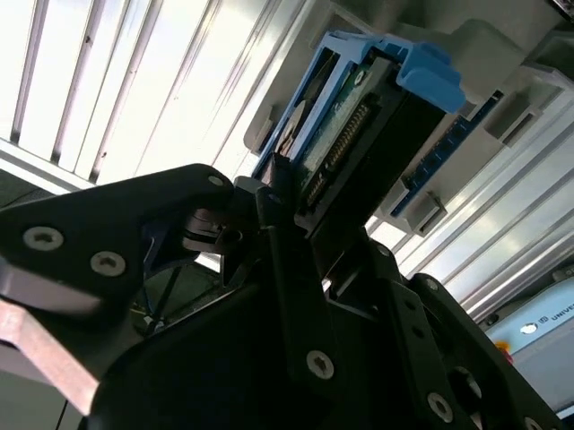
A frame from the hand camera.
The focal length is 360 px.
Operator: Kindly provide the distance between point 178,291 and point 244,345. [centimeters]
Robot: ~159.2cm
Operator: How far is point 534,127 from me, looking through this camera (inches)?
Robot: ~12.6in
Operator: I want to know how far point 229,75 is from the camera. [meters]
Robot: ~0.311m
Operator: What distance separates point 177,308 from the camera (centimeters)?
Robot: ~131.1cm
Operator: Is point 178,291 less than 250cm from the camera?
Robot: yes
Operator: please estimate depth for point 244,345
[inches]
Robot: ~2.8in
